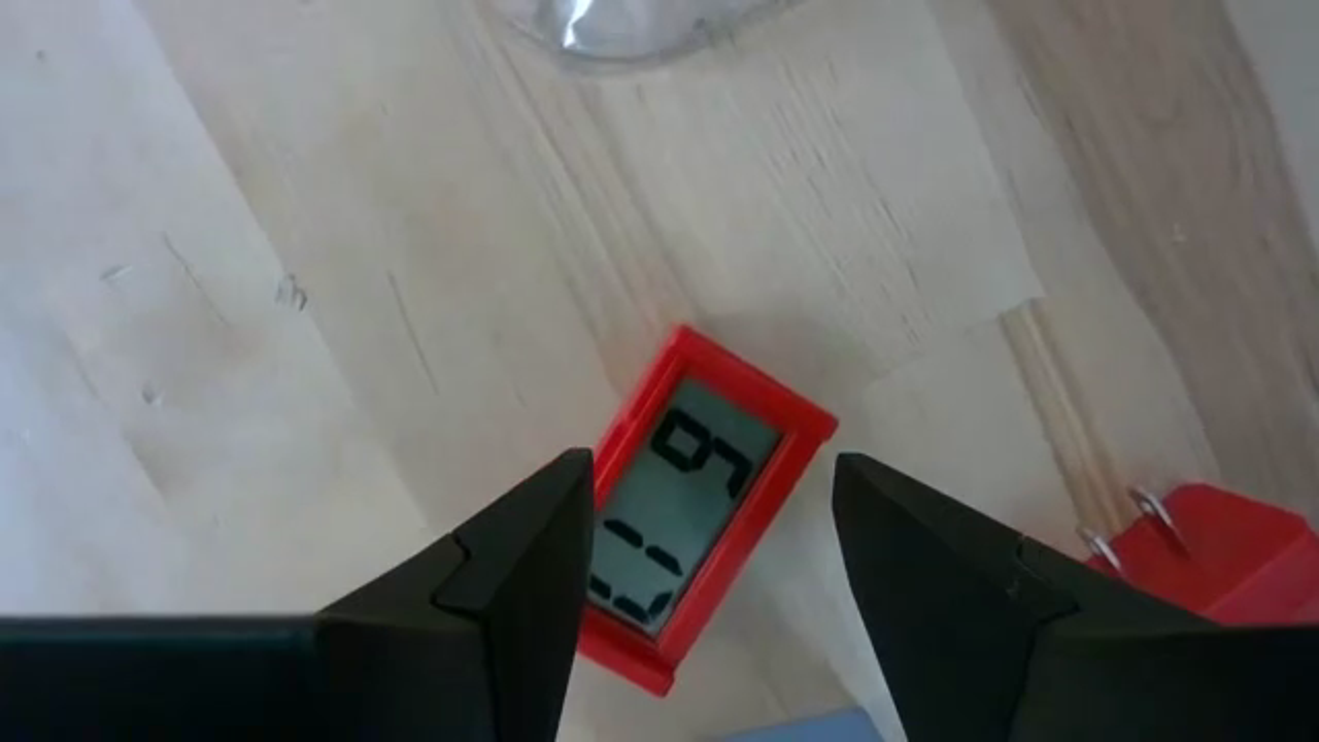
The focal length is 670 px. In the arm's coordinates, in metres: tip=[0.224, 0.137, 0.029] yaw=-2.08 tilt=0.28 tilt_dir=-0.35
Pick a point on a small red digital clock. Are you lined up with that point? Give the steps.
Small red digital clock: at (712, 440)
Spot straight below the gripper: (721, 465)
Offset right in the image ≈ -0.002 m
Offset up in the image ≈ 0.005 m
Image right, in the arm's axes = (cos(yaw), sin(yaw)) = (cos(-2.08), sin(-2.08)) = (-0.487, -0.873)
Image up, in the arm's axes = (-sin(yaw), cos(yaw)) = (0.873, -0.487)
Move = offset right × image right + offset up × image up = -0.002 × (-0.487, -0.873) + 0.005 × (0.873, -0.487) = (0.005, -0.001) m
Target = tip + move = (0.224, 0.137) + (0.005, -0.001) = (0.229, 0.136) m
Length of the move = √(0.005² + (-0.001)²) = 0.005 m
Lined up (within 0.02 m)? 0.005 < 0.02, so yes
